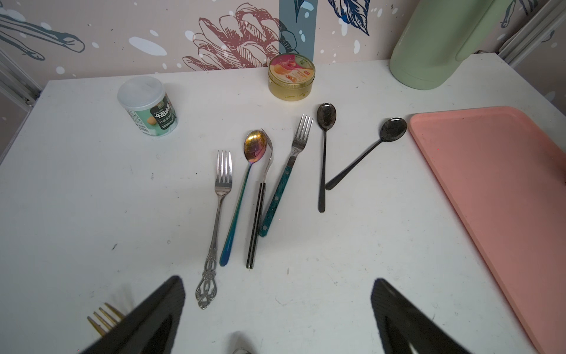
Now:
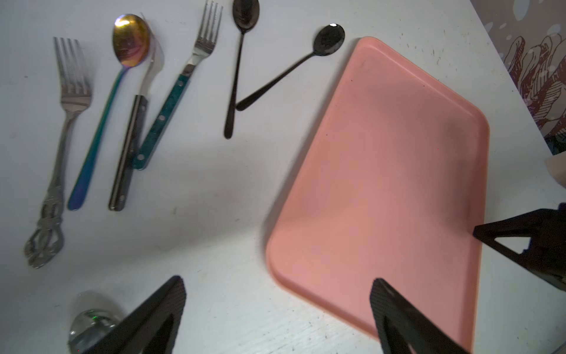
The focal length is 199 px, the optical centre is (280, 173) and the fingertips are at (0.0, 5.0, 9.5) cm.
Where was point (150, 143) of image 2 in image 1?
[270, 217]
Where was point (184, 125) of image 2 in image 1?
[290, 203]
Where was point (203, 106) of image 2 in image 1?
[302, 188]
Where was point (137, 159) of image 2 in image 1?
[263, 229]
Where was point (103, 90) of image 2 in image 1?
[237, 179]
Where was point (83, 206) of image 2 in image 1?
[228, 263]
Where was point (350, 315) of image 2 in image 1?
out of view
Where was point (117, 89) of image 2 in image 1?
[247, 178]
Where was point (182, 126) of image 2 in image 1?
[288, 203]
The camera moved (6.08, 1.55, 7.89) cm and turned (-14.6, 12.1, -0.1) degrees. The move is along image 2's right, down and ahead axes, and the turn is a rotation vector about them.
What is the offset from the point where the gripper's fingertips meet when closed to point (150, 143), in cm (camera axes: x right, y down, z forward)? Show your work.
In image 1: (270, 217)
Lens distortion: small
Without the rotation = (270, 217) rotated by (14.6, -12.1, 0.1) degrees = (227, 166)
Shift in x = 227 - 150 = 77 px
Pixels from centre = 227 - 280 = -53 px
Depth = (focal length × move right - pixels from centre × move ahead) / shift = (199 × 6.08 - (-53) × 7.89) / 77 = (1209.92 - (-418.17)) / 77 = 1628.09 / 77 = 21.1 cm
Right of the camera ≈ -13.7 cm
Down from the camera ≈ -3.0 cm
Offset = (right, down, depth) - fingertips = (-13.7, -3.0, 21.1) - (0.0, 5.0, 9.5) = (-13.7, -8.0, 11.6) cm
Between the fingers? no
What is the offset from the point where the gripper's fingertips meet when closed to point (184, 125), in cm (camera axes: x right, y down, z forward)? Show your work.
In image 1: (290, 203)
Lens distortion: small
Without the rotation = (290, 203) rotated by (14.6, -12.1, 0.1) degrees = (248, 152)
Shift in x = 248 - 184 = 64 px
Pixels from centre = 248 - 280 = -32 px
Depth = (focal length × move right - pixels from centre × move ahead) / shift = (199 × 6.08 - (-32) × 7.89) / 64 = (1209.92 - (-252.48)) / 64 = 1462.4 / 64 = 22.9 cm
Right of the camera ≈ -11.0 cm
Down from the camera ≈ -5.1 cm
Offset = (right, down, depth) - fingertips = (-11.0, -5.1, 22.9) - (0.0, 5.0, 9.5) = (-11.0, -10.1, 13.4) cm
Between the fingers? no
